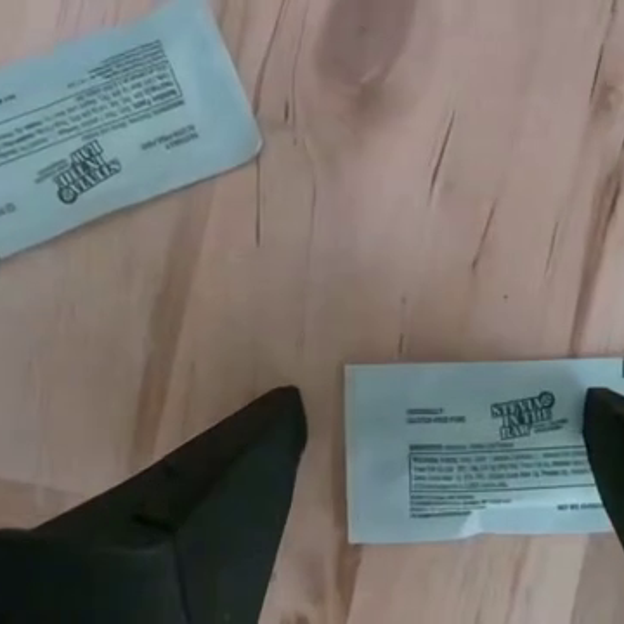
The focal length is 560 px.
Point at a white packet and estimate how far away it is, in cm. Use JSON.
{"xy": [99, 123], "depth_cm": 10.4}
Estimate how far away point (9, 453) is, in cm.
10.1
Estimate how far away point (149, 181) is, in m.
0.104
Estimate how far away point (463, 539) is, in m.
0.107
